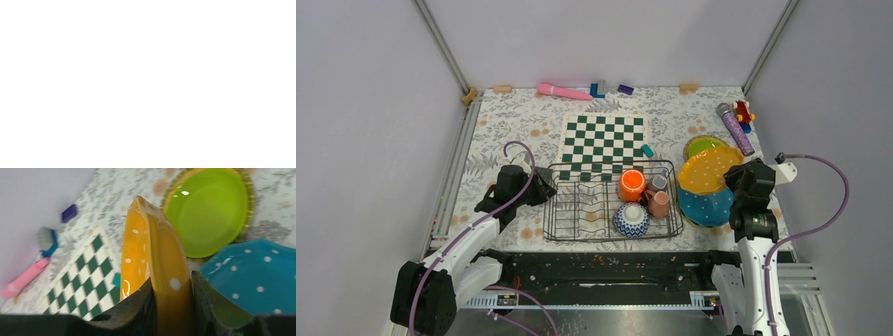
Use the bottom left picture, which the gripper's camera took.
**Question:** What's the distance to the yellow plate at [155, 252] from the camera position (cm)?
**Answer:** 12.5 cm or so.

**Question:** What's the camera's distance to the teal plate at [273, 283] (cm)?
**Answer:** Roughly 26.0 cm.

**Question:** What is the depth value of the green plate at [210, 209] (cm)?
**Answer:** Approximately 35.4 cm.

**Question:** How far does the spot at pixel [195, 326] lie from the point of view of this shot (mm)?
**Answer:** The spot at pixel [195, 326] sits about 119 mm away.

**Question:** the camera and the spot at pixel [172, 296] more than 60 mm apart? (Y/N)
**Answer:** Y

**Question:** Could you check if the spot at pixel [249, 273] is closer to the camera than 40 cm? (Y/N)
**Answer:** Y

